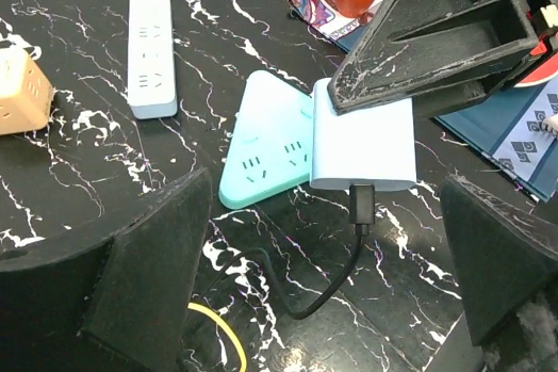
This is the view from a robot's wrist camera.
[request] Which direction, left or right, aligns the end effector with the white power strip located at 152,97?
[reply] Left, as far as I can tell.
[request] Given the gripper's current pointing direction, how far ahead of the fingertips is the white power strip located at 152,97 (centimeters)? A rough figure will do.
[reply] Roughly 21 centimeters.
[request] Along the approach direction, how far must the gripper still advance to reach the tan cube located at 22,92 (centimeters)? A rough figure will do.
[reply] 18 centimeters ahead.
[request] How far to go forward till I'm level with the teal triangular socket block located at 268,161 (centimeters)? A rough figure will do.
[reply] Estimated 14 centimeters.
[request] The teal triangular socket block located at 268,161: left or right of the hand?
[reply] Left, as far as I can tell.
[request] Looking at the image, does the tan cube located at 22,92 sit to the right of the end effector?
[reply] no
